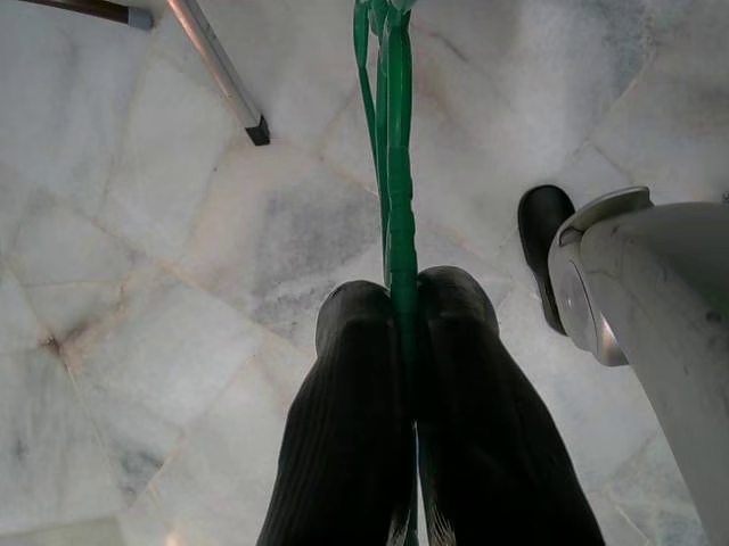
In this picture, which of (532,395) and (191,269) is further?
(191,269)

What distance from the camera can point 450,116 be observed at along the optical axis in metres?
0.58

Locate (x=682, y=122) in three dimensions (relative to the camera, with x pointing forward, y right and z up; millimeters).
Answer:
(547, 378, 179)

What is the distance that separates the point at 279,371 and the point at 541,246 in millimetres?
415

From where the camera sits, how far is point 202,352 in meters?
0.71

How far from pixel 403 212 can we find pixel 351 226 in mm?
546

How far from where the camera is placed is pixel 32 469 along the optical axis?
810 millimetres

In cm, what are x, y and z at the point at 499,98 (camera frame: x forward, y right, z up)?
(57.0, 16.3, 21.6)

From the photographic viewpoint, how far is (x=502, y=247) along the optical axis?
60.4 cm

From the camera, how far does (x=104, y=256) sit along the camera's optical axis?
69.8cm

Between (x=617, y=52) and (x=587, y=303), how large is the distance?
1.289ft

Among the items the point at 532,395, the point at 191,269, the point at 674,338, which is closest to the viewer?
the point at 532,395

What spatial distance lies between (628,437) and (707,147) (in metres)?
0.39

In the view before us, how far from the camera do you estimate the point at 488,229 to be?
603 millimetres

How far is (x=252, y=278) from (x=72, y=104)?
1.181 feet

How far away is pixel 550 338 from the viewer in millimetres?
619

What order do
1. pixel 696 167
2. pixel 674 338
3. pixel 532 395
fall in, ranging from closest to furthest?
pixel 532 395
pixel 674 338
pixel 696 167

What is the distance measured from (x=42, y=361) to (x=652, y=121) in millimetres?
973

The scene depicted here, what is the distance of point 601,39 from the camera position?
542 mm

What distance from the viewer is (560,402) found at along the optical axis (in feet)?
2.08

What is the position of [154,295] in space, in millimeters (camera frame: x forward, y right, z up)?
(698, -328, -37)

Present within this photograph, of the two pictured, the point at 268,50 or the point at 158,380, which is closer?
the point at 268,50

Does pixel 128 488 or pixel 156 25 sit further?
pixel 128 488
